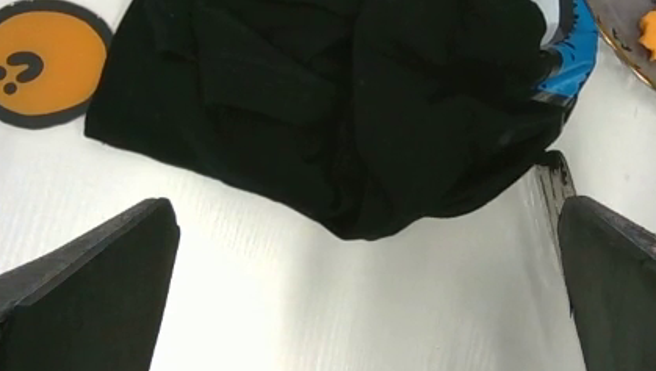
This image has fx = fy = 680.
Prompt: camera distance: the spot at pixel <414, 346> less than the spot at pixel <14, 332>? Reply YES or NO.
Response: NO

Prompt: How long would a straight line from the spot at pixel <185, 257> to the spot at pixel <390, 290> be?
Response: 12.2 centimetres

Prompt: How far is the spot at pixel <86, 22> from the spot at pixel <299, 108>?
Response: 15.4 centimetres

